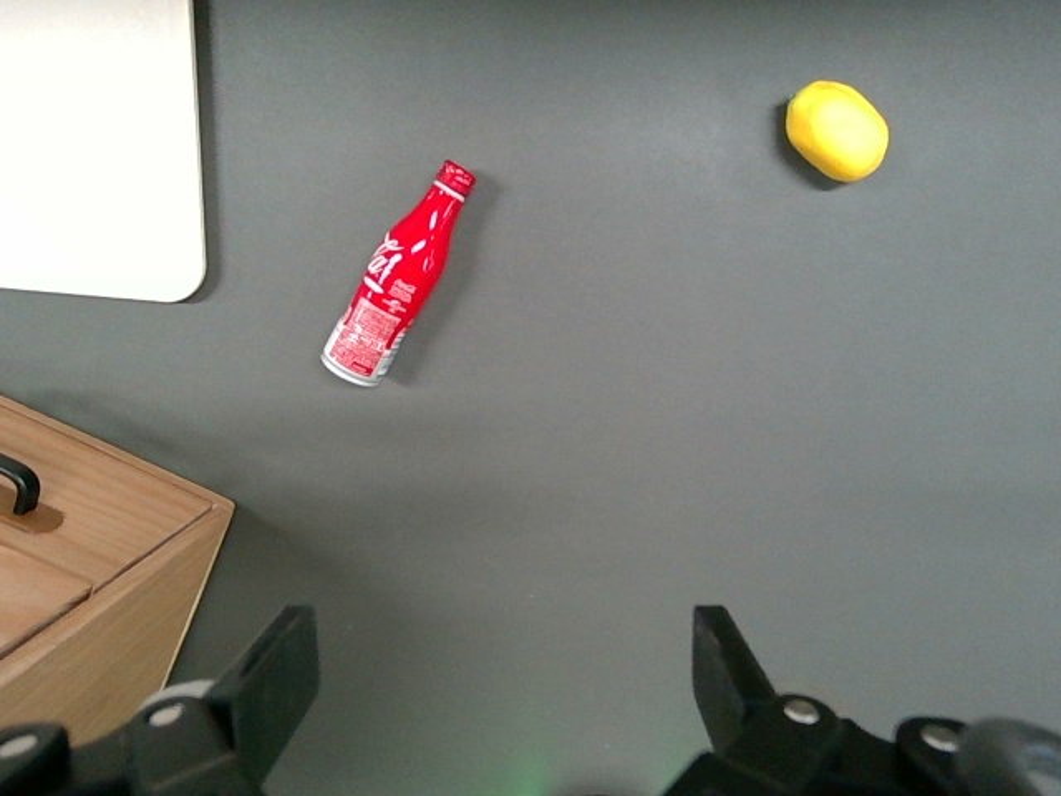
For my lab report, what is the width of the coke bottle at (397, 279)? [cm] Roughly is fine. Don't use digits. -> Five centimetres.
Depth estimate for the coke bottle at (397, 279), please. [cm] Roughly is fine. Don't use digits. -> Forty-eight centimetres.
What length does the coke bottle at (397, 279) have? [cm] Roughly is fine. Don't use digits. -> Eighteen centimetres.
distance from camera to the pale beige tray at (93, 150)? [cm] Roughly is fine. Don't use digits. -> Fifty-one centimetres.
